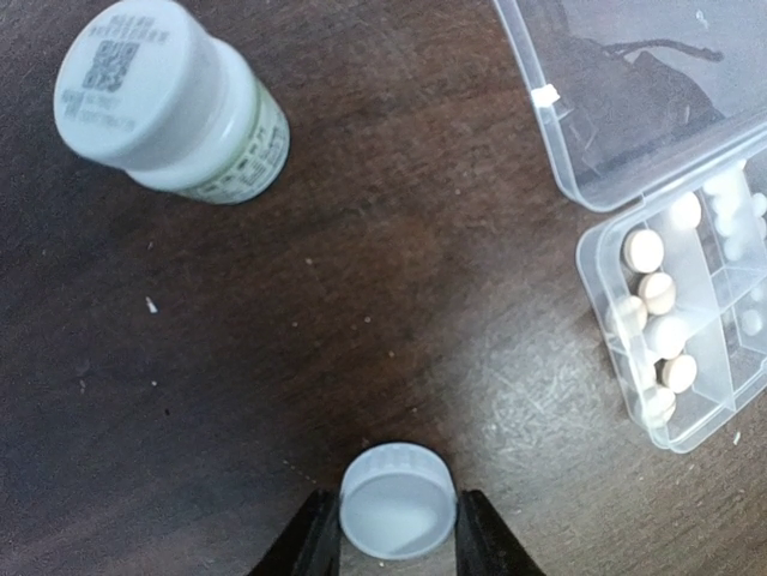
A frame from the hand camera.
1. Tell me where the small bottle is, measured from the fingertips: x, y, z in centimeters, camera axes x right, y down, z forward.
(-3.1, -7.8, -5.2)
